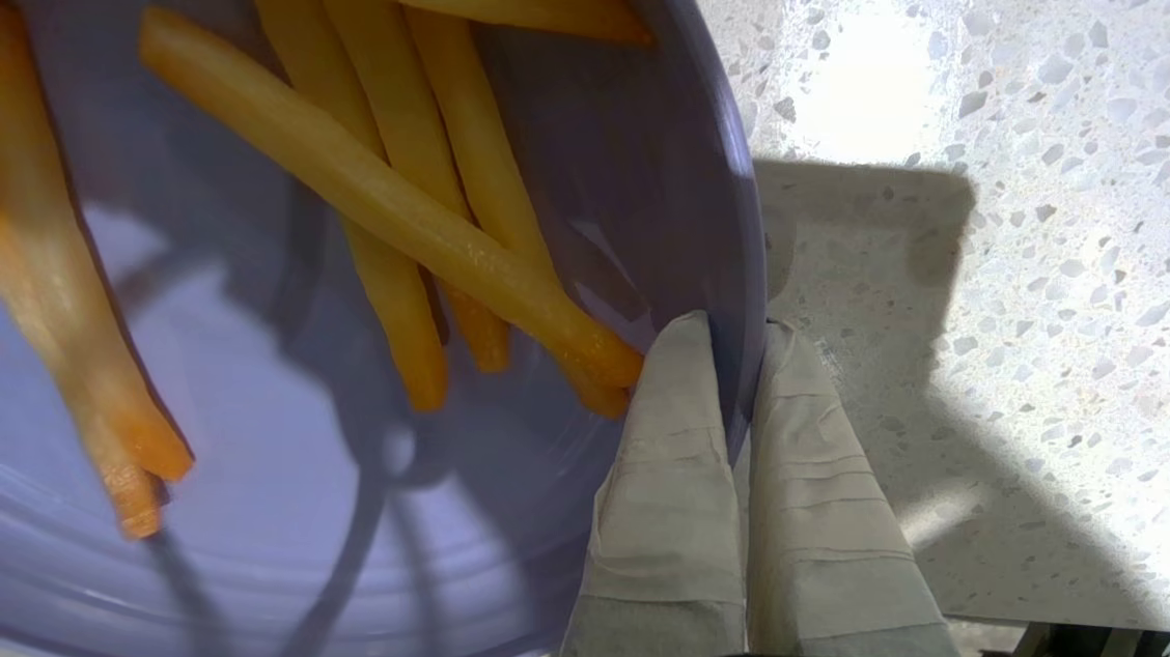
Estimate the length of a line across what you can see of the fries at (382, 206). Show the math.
Physical span ≈ 1.2 cm
Opposite edges: (366, 229), (404, 178)
Span in the image = √((404 − 366)² + (229 − 178)²) = 64 px
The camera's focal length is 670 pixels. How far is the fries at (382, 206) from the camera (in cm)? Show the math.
Distance from the camera = focal length × physical span / span in the image = 670 × 1.2 / 64 = 12.6 cm
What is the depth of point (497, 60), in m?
0.12
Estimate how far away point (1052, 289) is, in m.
0.13
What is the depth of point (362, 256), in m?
0.13
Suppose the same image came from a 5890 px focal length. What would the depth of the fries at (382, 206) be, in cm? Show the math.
Distance from the camera = focal length × physical span / span in the image = 5890 × 1.2 / 64 = 110.4 cm
